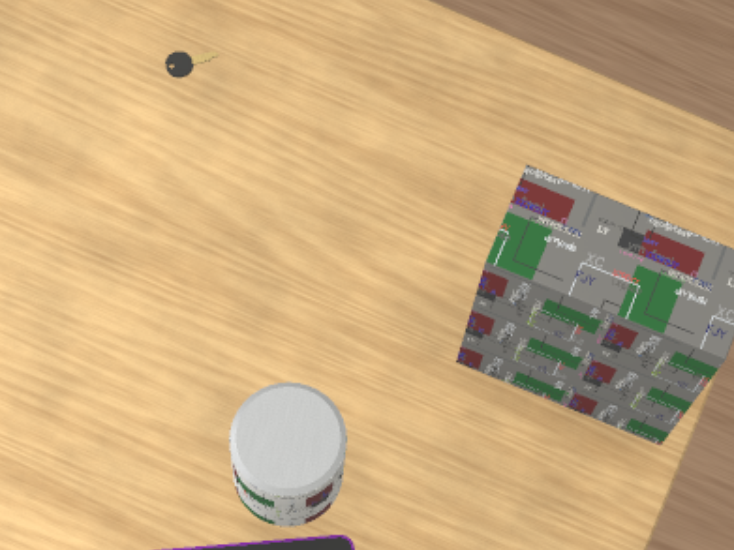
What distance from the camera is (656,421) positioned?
1377 millimetres

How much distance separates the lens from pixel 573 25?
2339 mm

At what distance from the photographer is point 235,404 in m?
1.424

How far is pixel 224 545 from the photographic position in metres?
1.387

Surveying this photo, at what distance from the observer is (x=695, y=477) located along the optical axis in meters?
2.182

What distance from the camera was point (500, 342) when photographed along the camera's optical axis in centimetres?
135.6

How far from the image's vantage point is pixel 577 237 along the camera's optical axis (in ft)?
4.028

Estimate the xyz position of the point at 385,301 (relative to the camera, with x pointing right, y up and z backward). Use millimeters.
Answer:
(13, -19, -1451)

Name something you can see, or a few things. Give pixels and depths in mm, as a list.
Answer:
- box [605, 306]: 1215 mm

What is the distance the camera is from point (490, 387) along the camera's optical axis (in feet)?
4.705
